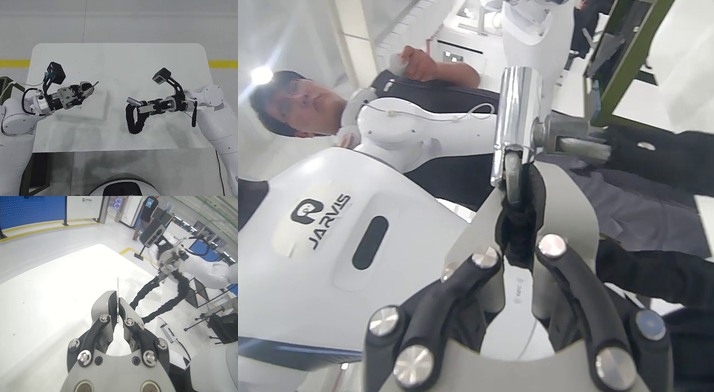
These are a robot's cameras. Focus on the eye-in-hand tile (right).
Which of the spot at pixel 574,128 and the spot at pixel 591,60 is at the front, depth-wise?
the spot at pixel 574,128
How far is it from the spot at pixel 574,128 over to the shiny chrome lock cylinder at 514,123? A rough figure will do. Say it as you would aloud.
three centimetres
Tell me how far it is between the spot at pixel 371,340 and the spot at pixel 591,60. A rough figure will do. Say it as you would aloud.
one hundred fifteen centimetres
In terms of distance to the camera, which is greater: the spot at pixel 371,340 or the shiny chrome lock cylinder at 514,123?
the shiny chrome lock cylinder at 514,123
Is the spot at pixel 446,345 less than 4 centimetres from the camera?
no
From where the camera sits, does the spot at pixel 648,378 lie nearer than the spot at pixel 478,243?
yes
